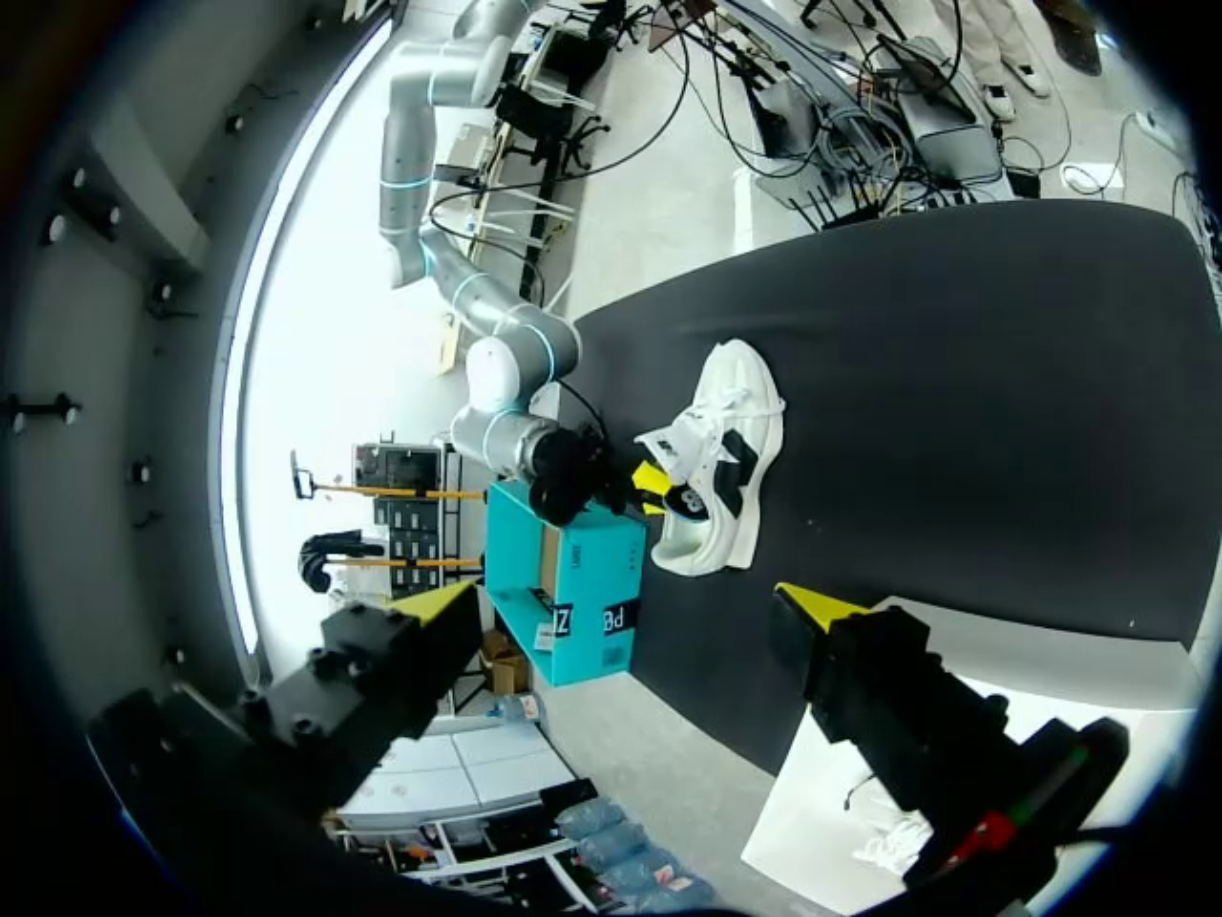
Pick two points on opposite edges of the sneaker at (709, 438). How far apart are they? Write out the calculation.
Real size ≈ 28.0 cm
Endpoints: (676, 571), (735, 340)
Apparent size = √((735 − 676)² + (571 − 340)²) = 238 px
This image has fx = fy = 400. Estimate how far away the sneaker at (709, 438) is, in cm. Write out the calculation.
Depth = focal length × real size ÷ apparent size = 400 × 28.0 ÷ 238 = 47.1 cm
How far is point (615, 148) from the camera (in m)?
2.365
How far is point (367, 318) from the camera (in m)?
2.657
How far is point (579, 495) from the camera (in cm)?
46.9
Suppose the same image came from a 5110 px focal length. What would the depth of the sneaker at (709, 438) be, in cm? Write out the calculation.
Depth = focal length × real size ÷ apparent size = 5110 × 28.0 ÷ 238 = 601.2 cm
